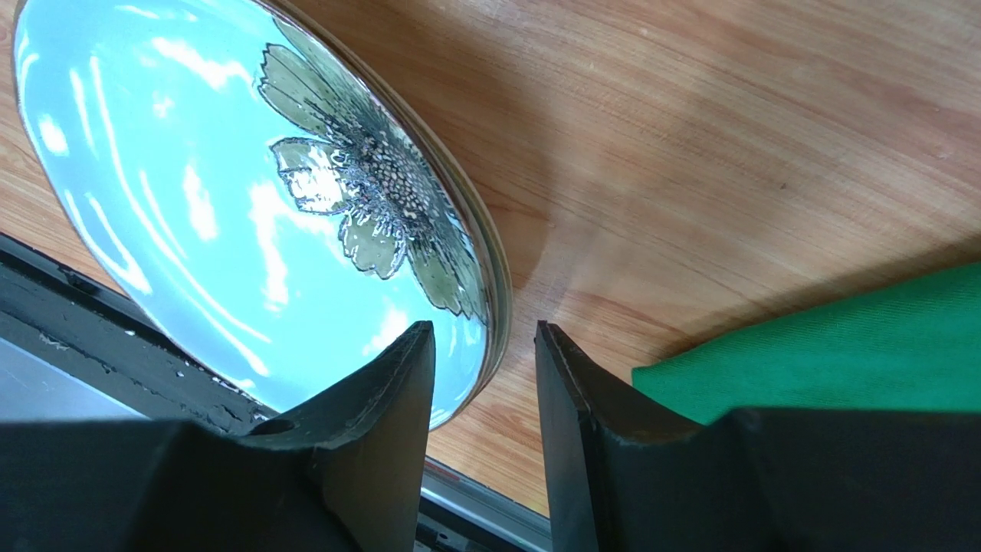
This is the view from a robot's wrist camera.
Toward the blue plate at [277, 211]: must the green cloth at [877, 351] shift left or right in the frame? left
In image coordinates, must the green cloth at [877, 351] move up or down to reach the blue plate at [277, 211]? up
